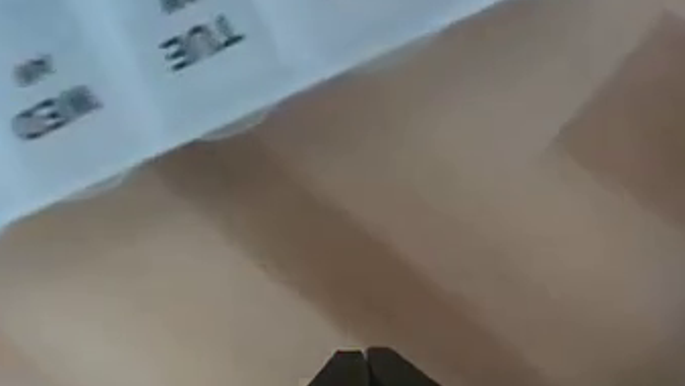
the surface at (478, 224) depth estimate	13.4 cm.
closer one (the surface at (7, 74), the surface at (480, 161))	The surface at (7, 74).
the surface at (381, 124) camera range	13.3 cm.
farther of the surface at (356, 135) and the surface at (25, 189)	The surface at (356, 135).
